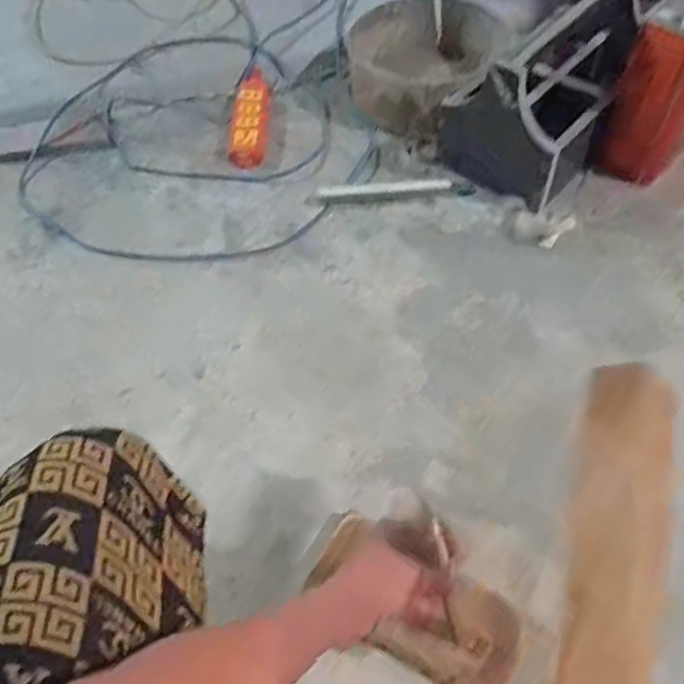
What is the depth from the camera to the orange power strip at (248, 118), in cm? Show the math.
Edge pixels: (255, 67), (246, 169)
Actual size across the view: about 18.0 cm
Size in pixels = sqrt((255 - 246)^2 + (169 - 67)^2) = 102 px
Focal length: about 620 px
Distance from the camera = focal length * actual size / size in pixels = 620 * 18.0 / 102 = 109.4 cm
